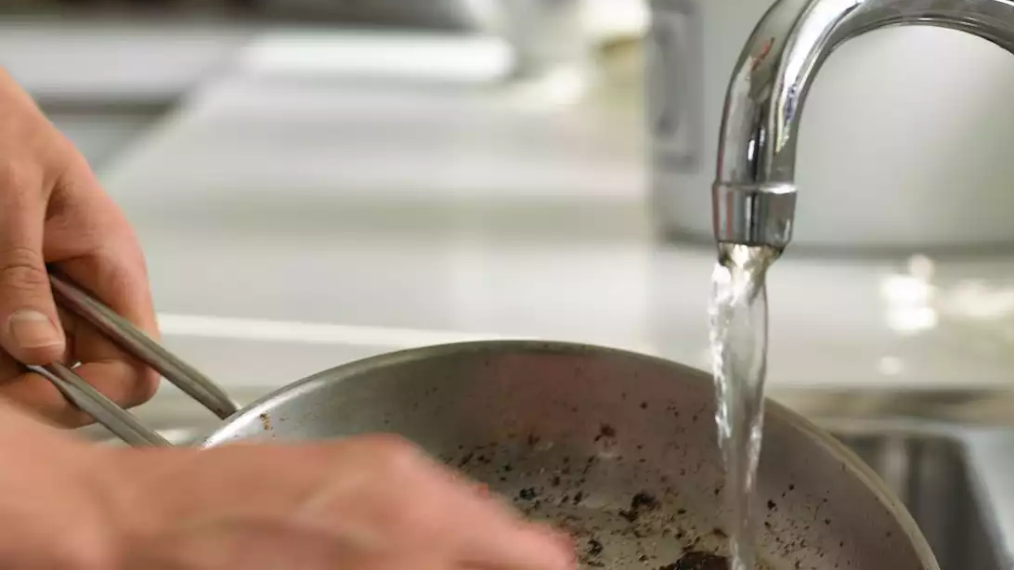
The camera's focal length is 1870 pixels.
How much distance separates the camera from the faucet neck at (957,9), in centimeters? Leave out the unit.
=> 65.0
Tell me if the pan rim at (574,345) is nearer to the camera than 160 cm.
=> yes
How far is the spot at pixel (1009,99) from me, looking through this camera, in centimeters? Leave out the unit.
=> 107.6
What's the distance to the spot at pixel (468,401) from the camera position, in centimeters? Leave out the unit.
=> 78.9
The spot at pixel (710,29) — depth, in centimeters? Leave out the unit.
=> 109.1
How far is it from the faucet neck at (957,9) over to the pan rim at (574,345), in centimeters? Leave out the unit.
=> 22.0
Give me the range from the camera to the spot at pixel (20,450). [centimeters] Leave out the unit.
=> 54.7
